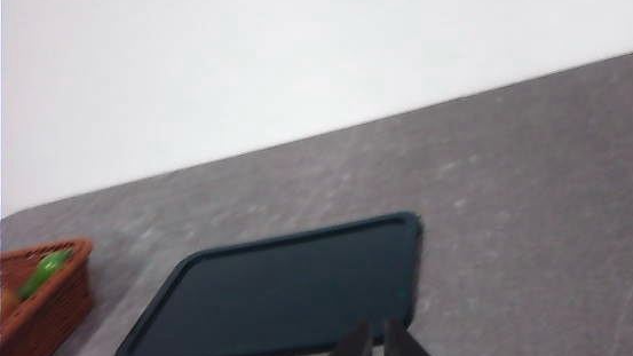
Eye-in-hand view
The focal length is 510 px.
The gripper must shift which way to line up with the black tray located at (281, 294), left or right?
left

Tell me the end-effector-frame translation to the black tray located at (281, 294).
left 3.3 inches, then down 6.3 inches, then forward 11.6 inches

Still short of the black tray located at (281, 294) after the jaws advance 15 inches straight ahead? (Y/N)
N

